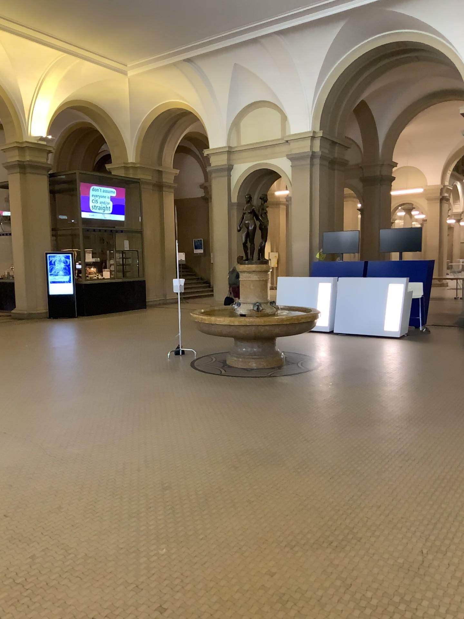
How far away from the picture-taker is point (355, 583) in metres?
2.51

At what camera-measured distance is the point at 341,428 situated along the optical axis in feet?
15.4

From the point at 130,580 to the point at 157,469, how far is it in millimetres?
1331

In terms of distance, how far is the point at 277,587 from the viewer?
2.48 metres

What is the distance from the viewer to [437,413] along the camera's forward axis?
4.96 metres

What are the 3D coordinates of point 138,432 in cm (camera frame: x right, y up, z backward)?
(-84, -118, -465)

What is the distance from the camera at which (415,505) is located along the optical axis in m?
3.25

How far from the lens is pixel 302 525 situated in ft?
9.98

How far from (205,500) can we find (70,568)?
0.97m

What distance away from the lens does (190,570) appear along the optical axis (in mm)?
2621

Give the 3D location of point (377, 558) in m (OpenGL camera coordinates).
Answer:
(0.77, -1.34, -2.69)

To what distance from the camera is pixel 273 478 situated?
3682 mm

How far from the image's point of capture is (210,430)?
15.4 ft

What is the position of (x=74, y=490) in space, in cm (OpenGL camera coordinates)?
(-107, -129, -353)
